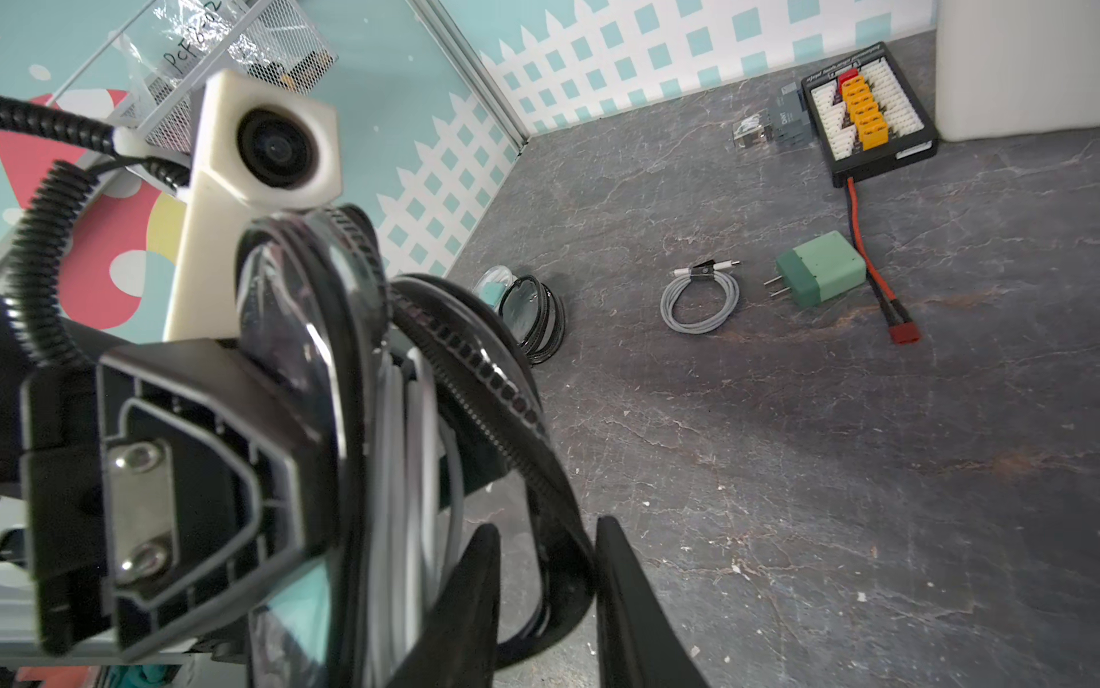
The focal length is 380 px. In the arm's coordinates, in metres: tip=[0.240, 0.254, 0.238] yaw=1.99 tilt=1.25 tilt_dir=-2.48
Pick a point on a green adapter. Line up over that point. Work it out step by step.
Green adapter: at (822, 268)
Spot straight below the gripper: (756, 636)
Error right in the image: about 0.123 m
Error up in the image: about 0.202 m
Image right, in the arm's axes = (cos(yaw), sin(yaw)) = (cos(1.99), sin(1.99)) = (-0.407, 0.913)
Image up, in the arm's axes = (-sin(yaw), cos(yaw)) = (-0.913, -0.407)
Move = error right * image right + error up * image up = 0.123 * (-0.407, 0.913) + 0.202 * (-0.913, -0.407) = (-0.234, 0.030) m
Goal = tip + move = (0.240, 0.254) + (-0.234, 0.030) = (0.006, 0.284) m
Length of the move = sqrt((-0.234)^2 + 0.030^2) = 0.236 m
Already lined up (within 0.02 m)? 0.236 >= 0.02, so no
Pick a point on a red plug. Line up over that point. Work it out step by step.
Red plug: at (903, 333)
Spot straight below the gripper: (756, 636)
Error right in the image: about 0.144 m
Error up in the image: about 0.146 m
Image right, in the arm's axes = (cos(yaw), sin(yaw)) = (cos(1.99), sin(1.99)) = (-0.407, 0.913)
Image up, in the arm's axes = (-sin(yaw), cos(yaw)) = (-0.913, -0.407)
Move = error right * image right + error up * image up = 0.144 * (-0.407, 0.913) + 0.146 * (-0.913, -0.407) = (-0.192, 0.072) m
Goal = tip + move = (0.240, 0.254) + (-0.192, 0.072) = (0.048, 0.326) m
Length of the move = sqrt((-0.192)^2 + 0.072^2) = 0.205 m
Already lined up (within 0.02 m)? 0.205 >= 0.02, so no
